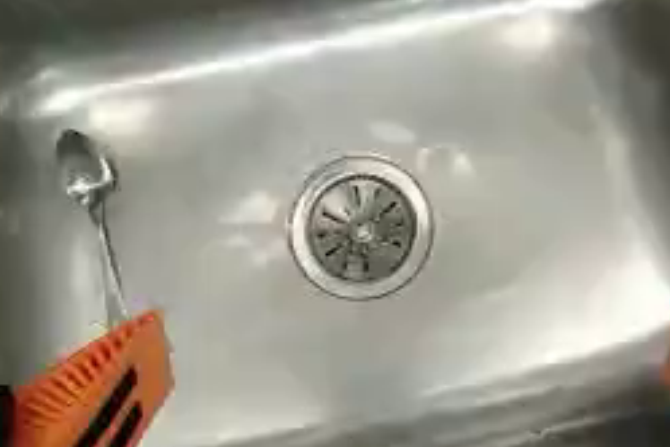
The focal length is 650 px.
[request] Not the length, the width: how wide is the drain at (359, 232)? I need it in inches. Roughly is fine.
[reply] Around 4 in
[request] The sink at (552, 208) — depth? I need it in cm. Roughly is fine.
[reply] Around 52 cm
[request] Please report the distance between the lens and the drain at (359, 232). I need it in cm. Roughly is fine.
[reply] Around 51 cm
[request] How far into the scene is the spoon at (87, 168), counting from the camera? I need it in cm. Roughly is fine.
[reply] Around 49 cm
